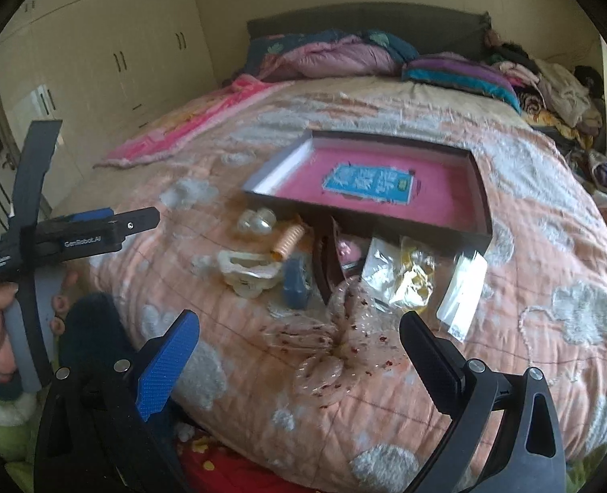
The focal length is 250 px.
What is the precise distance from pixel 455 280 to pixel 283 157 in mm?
305

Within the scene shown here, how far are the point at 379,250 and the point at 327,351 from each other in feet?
0.362

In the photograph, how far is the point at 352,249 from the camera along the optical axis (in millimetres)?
236

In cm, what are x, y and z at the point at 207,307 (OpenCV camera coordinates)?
(-10.1, 6.5, 24.2)

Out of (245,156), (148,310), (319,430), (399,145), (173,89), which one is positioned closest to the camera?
(319,430)

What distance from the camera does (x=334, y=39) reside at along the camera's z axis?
3.381 ft

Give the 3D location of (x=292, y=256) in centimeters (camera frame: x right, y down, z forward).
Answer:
(-1.2, 1.1, 26.8)

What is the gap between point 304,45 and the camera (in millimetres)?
1012

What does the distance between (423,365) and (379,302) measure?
0.127 m

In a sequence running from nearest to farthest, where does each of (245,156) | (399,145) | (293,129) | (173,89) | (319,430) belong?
1. (319,430)
2. (399,145)
3. (245,156)
4. (293,129)
5. (173,89)

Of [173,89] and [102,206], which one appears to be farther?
[173,89]

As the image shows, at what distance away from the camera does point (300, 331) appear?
0.186 metres

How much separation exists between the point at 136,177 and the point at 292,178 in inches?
19.30

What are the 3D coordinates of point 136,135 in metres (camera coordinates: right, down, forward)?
(-0.912, -0.608, 1.016)

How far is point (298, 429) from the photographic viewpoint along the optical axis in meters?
0.159

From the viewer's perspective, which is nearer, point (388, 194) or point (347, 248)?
point (347, 248)

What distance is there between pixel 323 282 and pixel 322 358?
0.074 metres

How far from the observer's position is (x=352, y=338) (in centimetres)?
17.2

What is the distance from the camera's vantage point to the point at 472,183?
0.970ft

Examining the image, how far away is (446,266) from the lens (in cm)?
21.7

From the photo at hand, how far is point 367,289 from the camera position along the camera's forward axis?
21.1 cm

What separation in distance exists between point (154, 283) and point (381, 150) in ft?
1.365

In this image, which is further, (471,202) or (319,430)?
(471,202)
